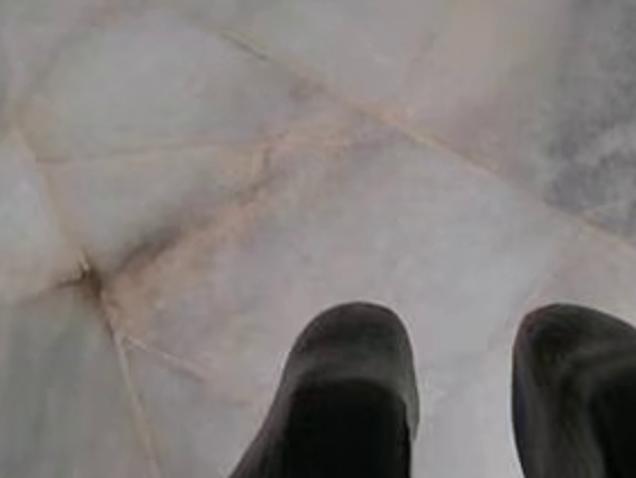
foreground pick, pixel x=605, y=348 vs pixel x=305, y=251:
pixel x=605, y=348
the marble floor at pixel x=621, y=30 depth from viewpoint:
720 millimeters
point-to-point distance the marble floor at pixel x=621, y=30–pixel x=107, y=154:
415 millimeters
